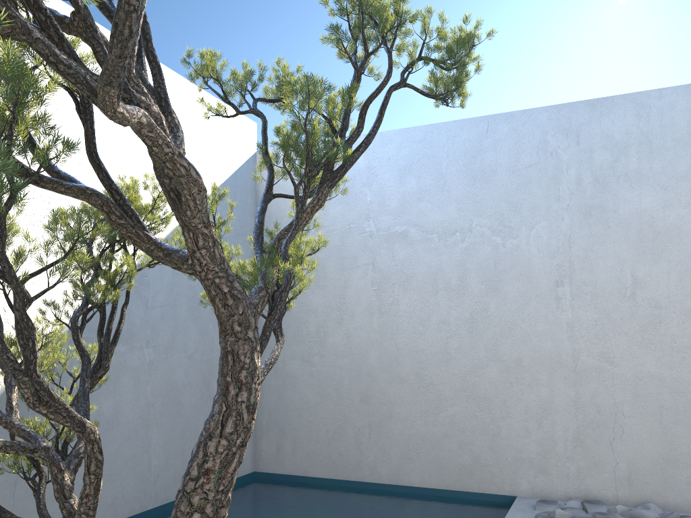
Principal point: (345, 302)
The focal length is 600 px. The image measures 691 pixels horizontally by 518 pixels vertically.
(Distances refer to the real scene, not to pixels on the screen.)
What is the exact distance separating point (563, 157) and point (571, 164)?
0.08 m

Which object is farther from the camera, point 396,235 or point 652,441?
point 396,235

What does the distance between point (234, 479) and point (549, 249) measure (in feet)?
10.4

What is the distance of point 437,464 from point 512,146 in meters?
2.39

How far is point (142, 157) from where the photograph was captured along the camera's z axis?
3914 millimetres

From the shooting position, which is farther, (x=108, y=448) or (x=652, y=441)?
(x=652, y=441)

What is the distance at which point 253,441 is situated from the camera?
502cm

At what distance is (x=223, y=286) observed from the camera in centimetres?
180

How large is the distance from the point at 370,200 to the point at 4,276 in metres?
3.49

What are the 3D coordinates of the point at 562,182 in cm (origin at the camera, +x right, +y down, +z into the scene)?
(152, -84, 418)

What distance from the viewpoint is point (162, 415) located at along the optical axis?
4005 millimetres

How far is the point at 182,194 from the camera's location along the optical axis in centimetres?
162

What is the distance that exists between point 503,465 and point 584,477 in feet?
1.75

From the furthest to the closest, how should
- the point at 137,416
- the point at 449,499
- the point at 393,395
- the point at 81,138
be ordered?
the point at 393,395, the point at 449,499, the point at 137,416, the point at 81,138

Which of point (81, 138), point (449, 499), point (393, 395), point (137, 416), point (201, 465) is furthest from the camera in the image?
point (393, 395)

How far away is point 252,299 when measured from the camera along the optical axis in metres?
1.87

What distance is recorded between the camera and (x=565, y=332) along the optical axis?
4107 millimetres

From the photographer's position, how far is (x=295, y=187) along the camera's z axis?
1.98 metres

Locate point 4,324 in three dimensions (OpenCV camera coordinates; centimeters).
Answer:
(-170, 11, 298)

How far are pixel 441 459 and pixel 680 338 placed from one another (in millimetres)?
1802

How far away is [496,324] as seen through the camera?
14.1ft

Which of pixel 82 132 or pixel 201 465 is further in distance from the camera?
pixel 82 132

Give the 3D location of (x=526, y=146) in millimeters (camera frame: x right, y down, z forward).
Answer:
(1299, -1125, 4294)
